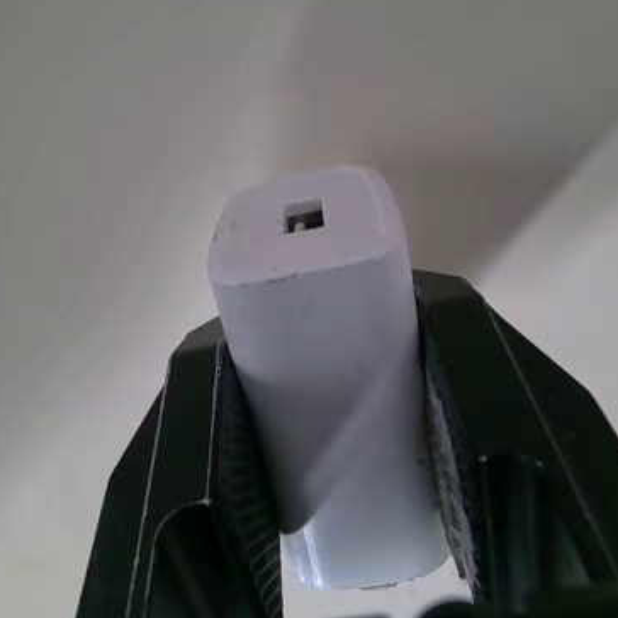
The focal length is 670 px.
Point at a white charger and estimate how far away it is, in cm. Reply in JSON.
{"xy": [328, 382], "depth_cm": 7.3}
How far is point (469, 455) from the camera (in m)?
0.063
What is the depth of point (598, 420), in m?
0.064
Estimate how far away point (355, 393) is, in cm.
7.3
